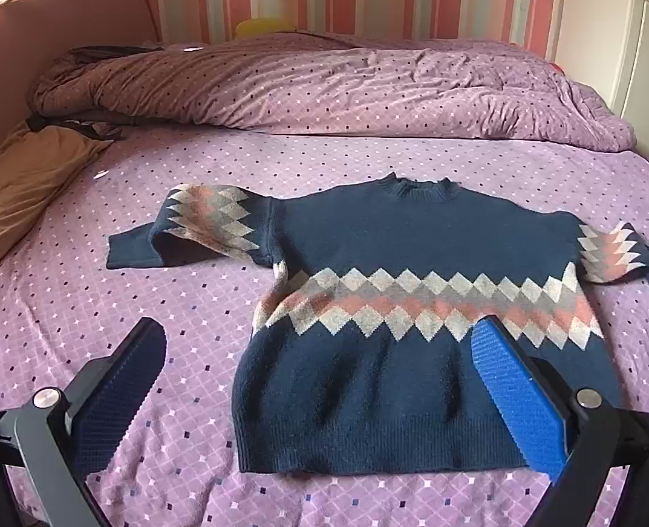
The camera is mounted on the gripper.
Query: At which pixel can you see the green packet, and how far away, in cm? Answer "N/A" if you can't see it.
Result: N/A
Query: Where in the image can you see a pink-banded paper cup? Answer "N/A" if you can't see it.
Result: N/A
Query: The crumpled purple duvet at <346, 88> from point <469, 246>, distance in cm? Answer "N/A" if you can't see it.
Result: around 57.1 centimeters
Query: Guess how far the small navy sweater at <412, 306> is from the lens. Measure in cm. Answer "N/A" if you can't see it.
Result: around 52.4 centimeters
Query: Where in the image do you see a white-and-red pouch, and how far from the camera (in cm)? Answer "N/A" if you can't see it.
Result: N/A
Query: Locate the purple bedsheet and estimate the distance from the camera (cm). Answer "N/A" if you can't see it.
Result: <73, 312>, 50.8 centimeters
